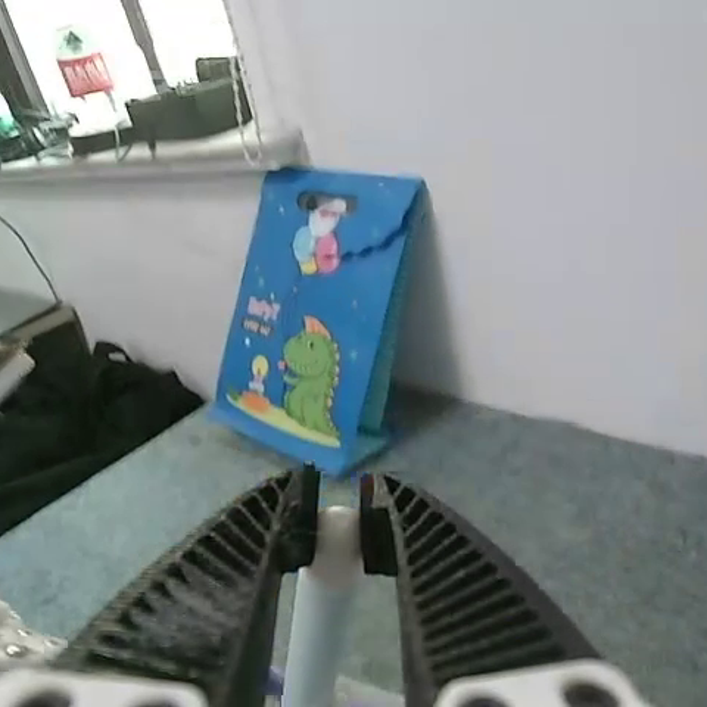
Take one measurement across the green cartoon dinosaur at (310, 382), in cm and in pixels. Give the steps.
Real size ≈ 9.8 cm
Edges: (310, 317), (310, 429)
Size in the image = 429 − 317 = 112 px
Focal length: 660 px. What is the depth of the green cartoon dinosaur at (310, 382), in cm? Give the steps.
Distance from the camera = focal length × real size / size in the image = 660 × 9.8 / 112 = 57.8 cm
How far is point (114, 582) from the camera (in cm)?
50.6
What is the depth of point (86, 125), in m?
0.850
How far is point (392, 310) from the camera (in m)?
0.543
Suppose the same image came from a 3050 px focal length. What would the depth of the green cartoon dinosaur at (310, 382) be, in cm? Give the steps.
Distance from the camera = focal length × real size / size in the image = 3050 × 9.8 / 112 = 266.9 cm
